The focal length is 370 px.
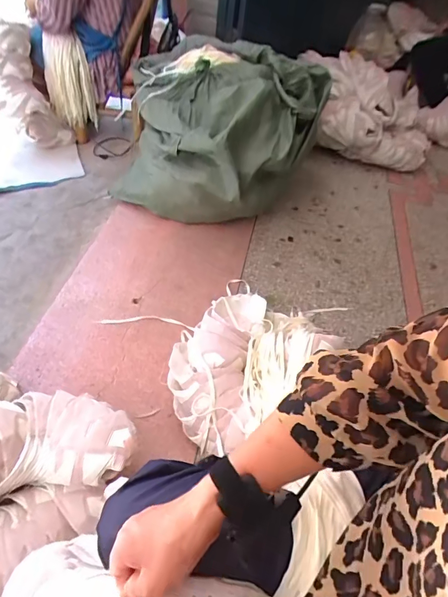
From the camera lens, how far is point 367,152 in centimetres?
174.8

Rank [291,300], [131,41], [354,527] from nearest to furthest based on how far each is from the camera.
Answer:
1. [354,527]
2. [291,300]
3. [131,41]

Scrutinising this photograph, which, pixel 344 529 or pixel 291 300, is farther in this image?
pixel 291 300

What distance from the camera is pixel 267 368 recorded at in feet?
2.83

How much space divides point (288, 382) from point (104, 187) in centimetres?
115.3

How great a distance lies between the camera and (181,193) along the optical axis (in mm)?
1187

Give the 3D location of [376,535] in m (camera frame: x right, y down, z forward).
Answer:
(0.125, 0.195, 0.306)

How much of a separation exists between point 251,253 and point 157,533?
1.06 m

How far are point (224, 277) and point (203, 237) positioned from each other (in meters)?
0.17

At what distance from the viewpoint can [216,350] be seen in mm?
864

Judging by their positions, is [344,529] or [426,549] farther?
[344,529]

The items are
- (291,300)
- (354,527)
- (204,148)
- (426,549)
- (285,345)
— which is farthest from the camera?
(291,300)

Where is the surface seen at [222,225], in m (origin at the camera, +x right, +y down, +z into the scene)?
(-0.004, -0.256, 1.299)

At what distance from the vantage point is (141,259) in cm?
121.4

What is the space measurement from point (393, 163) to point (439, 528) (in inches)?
73.52

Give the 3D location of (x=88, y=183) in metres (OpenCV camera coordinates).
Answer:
(-0.546, -0.462, 1.503)

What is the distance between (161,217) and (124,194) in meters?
0.17

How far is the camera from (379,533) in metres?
0.30

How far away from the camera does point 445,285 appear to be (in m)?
1.31

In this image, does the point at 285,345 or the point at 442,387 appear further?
the point at 285,345

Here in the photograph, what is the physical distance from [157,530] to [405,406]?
0.23 meters

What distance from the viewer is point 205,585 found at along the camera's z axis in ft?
1.17

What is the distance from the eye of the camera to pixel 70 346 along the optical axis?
0.98m
